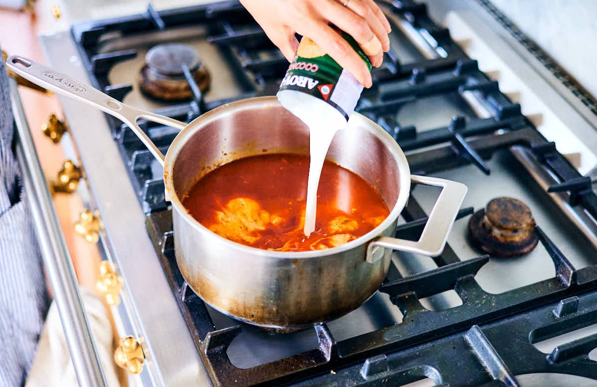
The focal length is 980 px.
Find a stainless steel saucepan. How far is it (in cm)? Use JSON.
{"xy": [253, 267], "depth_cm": 81.8}
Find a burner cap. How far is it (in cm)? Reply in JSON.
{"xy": [172, 72], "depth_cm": 120.3}
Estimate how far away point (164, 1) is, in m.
1.38
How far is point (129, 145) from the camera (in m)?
1.10
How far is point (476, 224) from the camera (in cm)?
103.6
